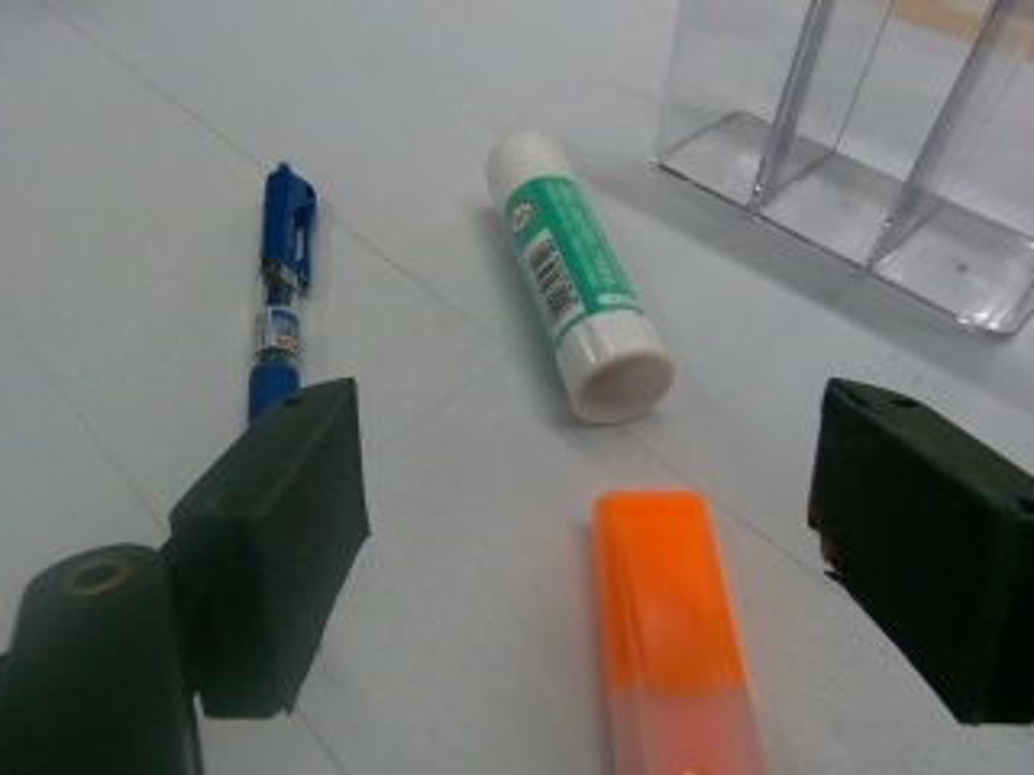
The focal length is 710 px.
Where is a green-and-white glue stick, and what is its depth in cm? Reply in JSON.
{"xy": [576, 276], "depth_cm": 17.3}
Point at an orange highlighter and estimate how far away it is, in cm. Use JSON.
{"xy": [670, 621], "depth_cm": 12.6}
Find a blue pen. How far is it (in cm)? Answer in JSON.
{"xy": [276, 298], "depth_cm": 19.0}
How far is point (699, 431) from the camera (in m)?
0.174
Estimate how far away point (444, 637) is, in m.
0.139
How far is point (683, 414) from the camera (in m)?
0.178
